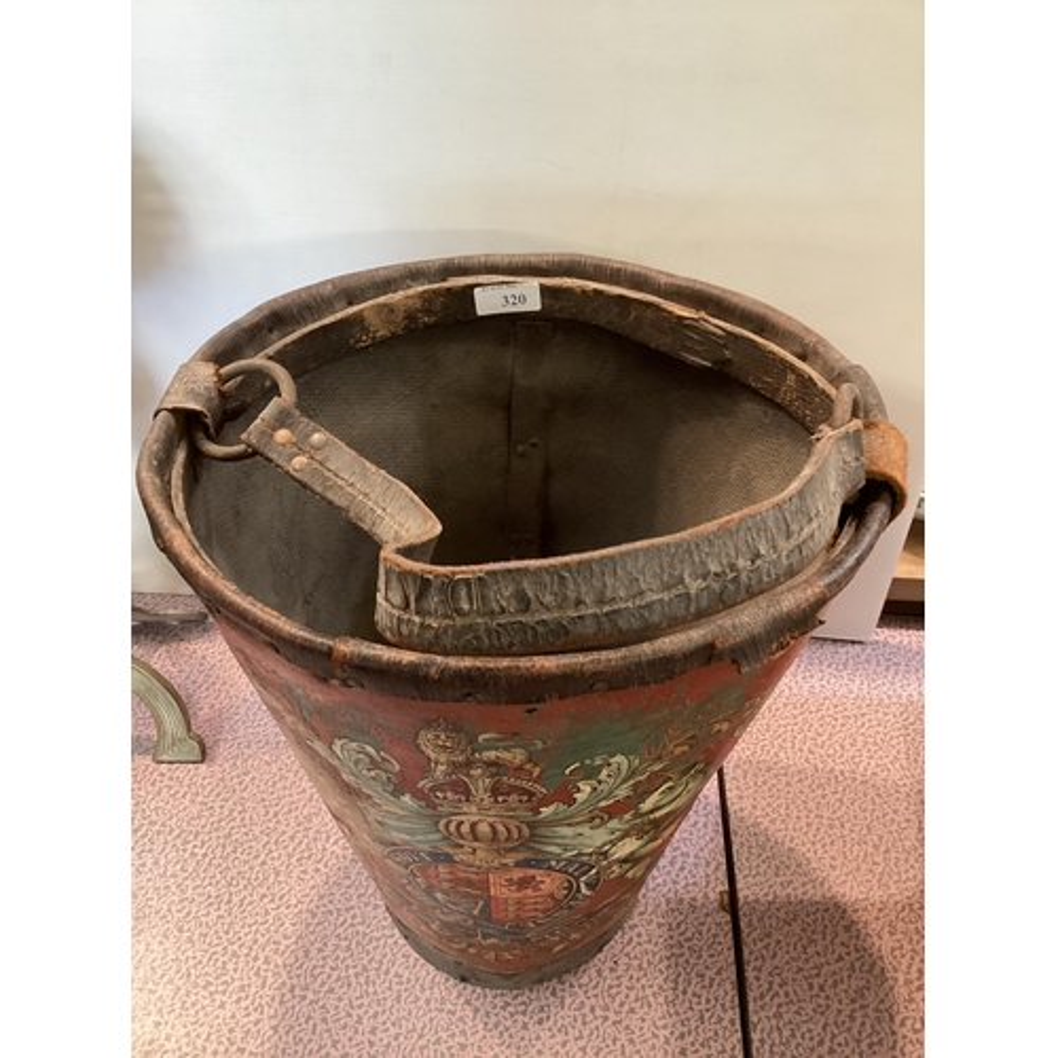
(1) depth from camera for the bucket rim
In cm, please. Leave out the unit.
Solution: 47.6
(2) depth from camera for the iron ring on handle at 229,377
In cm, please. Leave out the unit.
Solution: 60.2
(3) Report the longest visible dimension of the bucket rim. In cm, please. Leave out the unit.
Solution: 26.0
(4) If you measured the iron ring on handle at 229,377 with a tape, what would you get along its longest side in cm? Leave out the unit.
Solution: 4.6
